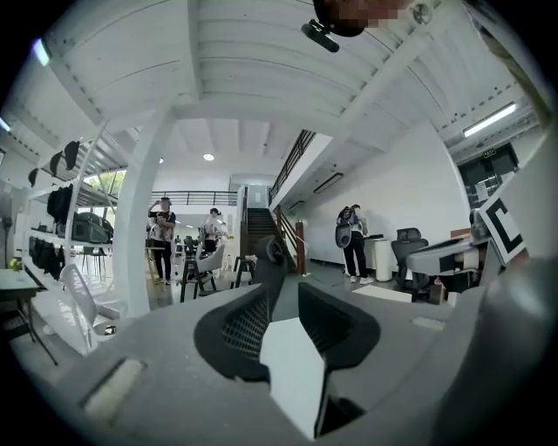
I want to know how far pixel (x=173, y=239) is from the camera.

2.19 metres.

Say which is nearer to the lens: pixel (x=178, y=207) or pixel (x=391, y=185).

Pixel (x=391, y=185).

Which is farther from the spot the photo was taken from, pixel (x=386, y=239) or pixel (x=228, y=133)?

Pixel (x=228, y=133).

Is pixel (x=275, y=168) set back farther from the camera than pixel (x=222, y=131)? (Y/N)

Y.

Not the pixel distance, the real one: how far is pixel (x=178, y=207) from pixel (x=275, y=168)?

5.49 metres.

